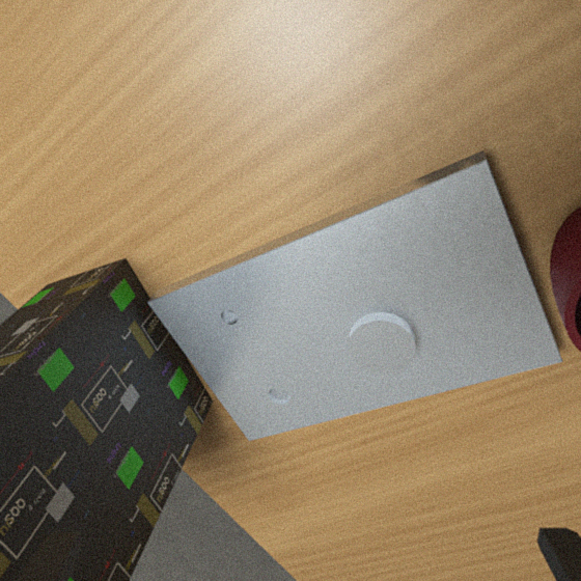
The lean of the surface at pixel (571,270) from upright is 1 deg.
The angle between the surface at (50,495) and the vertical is 0 deg.
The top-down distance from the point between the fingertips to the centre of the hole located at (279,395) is 0.114 metres.
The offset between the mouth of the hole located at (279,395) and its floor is 0.004 metres.
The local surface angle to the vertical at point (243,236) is 90 deg.
